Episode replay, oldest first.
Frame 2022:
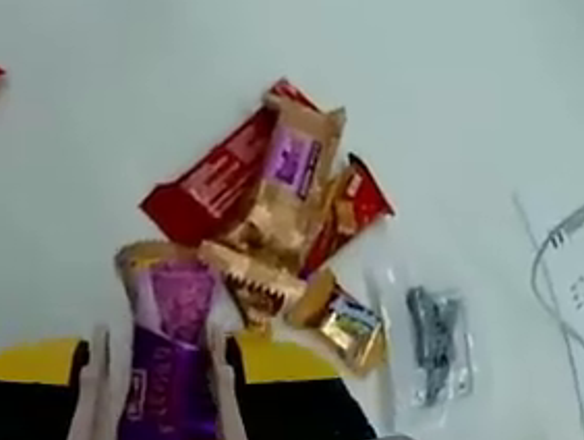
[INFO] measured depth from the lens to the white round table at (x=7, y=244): 14.1 cm
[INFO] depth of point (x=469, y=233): 22.7 cm
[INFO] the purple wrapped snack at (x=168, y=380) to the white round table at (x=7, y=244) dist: 8.1 cm
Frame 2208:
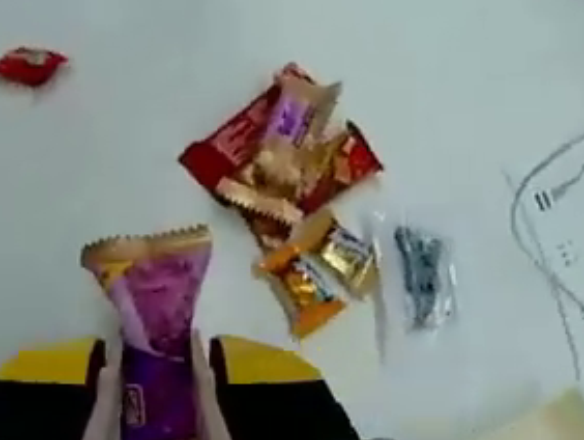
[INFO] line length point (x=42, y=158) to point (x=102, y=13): 11.8 cm
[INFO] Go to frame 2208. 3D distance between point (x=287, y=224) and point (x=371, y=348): 7.4 cm
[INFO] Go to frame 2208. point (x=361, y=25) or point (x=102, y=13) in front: point (x=102, y=13)
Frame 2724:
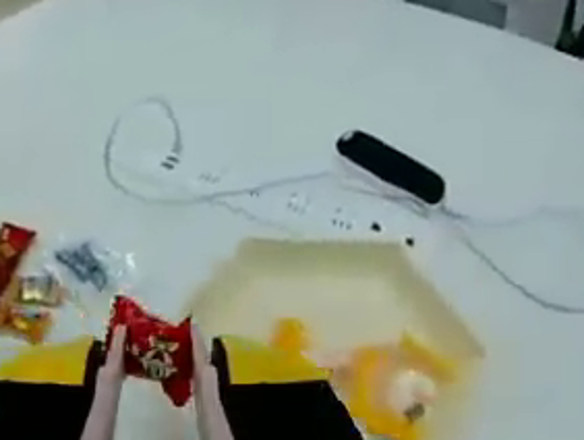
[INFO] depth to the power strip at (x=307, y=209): 38.2 cm
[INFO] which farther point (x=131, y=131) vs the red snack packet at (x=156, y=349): point (x=131, y=131)
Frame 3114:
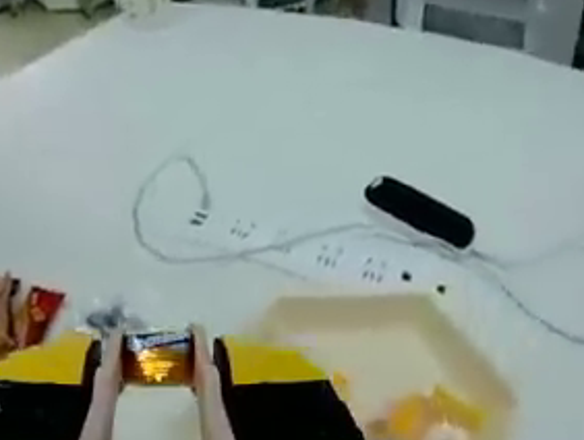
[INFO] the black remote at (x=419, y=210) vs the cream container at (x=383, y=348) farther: the black remote
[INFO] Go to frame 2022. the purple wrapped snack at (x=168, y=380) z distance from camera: 13.1 cm
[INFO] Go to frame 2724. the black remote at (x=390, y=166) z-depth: 41.1 cm
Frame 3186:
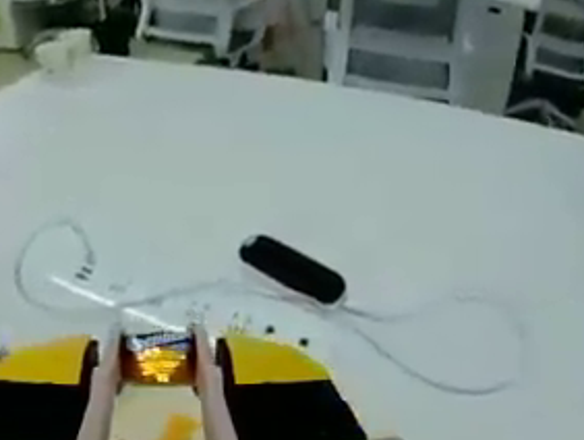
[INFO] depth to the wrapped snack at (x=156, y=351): 11.4 cm
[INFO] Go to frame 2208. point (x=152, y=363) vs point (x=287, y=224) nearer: point (x=152, y=363)
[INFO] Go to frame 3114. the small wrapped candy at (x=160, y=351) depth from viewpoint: 11.4 cm
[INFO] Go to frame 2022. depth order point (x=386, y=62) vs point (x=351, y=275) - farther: point (x=386, y=62)
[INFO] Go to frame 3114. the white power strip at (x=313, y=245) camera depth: 39.3 cm
